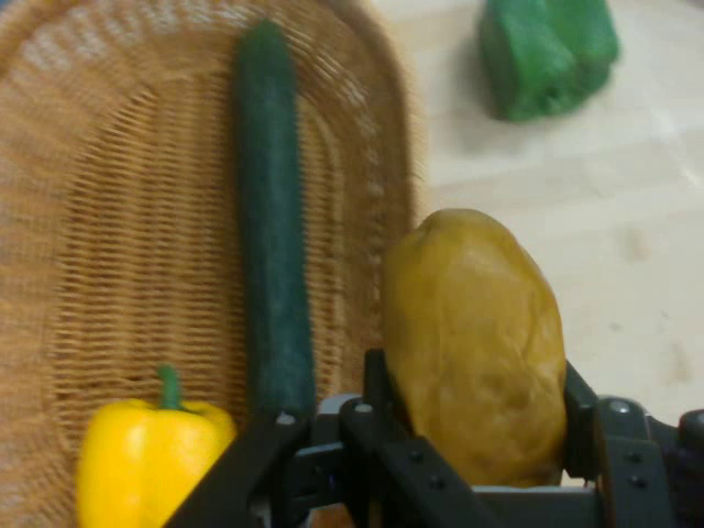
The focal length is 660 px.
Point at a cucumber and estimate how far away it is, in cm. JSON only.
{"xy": [270, 221], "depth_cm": 34.8}
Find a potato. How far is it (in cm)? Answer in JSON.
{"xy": [474, 340], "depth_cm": 14.8}
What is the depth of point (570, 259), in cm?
38.0
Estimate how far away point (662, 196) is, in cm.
38.6
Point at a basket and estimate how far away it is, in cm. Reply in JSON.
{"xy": [122, 221], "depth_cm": 39.8}
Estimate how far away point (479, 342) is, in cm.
14.8
